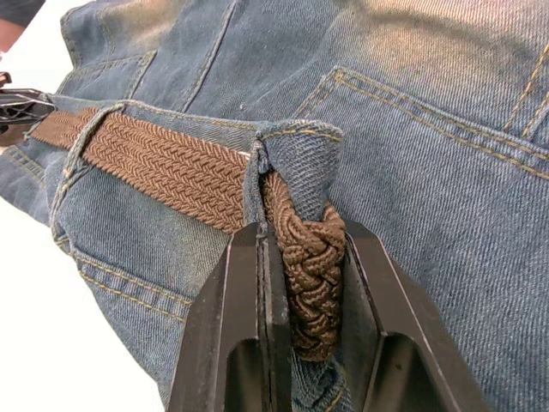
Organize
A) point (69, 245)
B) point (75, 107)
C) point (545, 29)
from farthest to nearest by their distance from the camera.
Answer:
point (75, 107) → point (69, 245) → point (545, 29)

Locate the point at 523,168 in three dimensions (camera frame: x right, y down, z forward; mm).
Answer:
(71, -10, 94)

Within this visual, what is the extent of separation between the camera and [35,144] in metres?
0.25

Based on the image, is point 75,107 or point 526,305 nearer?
point 526,305

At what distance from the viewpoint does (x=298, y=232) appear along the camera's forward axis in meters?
0.08

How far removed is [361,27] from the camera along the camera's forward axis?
0.15m

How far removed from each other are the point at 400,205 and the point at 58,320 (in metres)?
0.19

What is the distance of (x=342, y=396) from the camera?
3.28 inches

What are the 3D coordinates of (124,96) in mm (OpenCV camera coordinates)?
(-113, -80, 252)

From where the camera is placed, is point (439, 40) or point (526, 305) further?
point (439, 40)

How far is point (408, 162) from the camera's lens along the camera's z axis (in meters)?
0.11

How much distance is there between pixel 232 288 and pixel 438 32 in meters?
0.12

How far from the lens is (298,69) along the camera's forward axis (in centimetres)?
16.0

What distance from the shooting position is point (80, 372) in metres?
0.16

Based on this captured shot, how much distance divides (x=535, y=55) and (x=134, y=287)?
163mm

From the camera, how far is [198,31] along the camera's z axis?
8.97 inches
